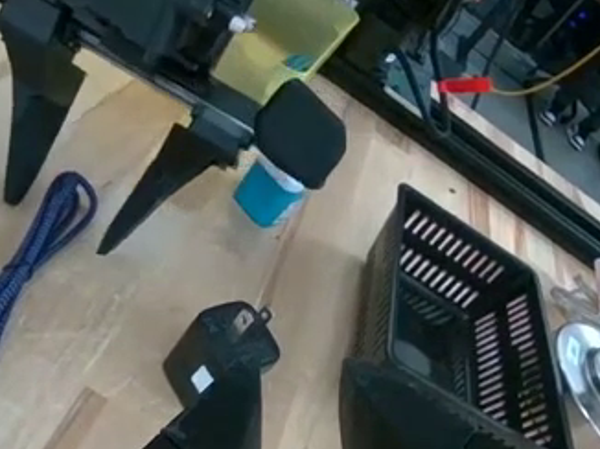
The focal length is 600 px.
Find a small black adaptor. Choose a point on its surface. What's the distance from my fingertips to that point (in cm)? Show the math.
Where the fingertips would meet: at (312, 388), depth ≈ 10.9 cm
Small black adaptor: at (227, 346), depth ≈ 23.9 cm
Ahead = object depth - fingertip depth = 23.9 - 10.9 = 13.0 cm
Right of the fingertips ≈ -2.1 cm
Down from the fingertips ≈ 0.5 cm
Total distance = √(ahead² + right² + down²) = √(13.0² + (-2.1)² + 0.5²) = 13.2 cm
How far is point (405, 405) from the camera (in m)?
0.08
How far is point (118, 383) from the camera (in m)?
0.25
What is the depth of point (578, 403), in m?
0.37
